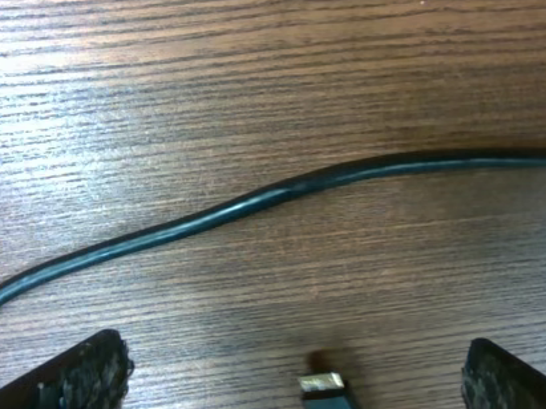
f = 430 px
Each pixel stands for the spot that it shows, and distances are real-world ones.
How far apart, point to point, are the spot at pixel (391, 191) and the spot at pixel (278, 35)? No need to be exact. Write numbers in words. fifty-six millimetres
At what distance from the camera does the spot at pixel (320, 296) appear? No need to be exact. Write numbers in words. one hundred thirty millimetres
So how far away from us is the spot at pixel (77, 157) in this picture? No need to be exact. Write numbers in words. one hundred twenty-seven millimetres
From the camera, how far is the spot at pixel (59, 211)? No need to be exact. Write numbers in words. one hundred twenty-eight millimetres
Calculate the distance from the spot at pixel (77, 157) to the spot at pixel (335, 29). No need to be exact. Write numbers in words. eighty-two millimetres
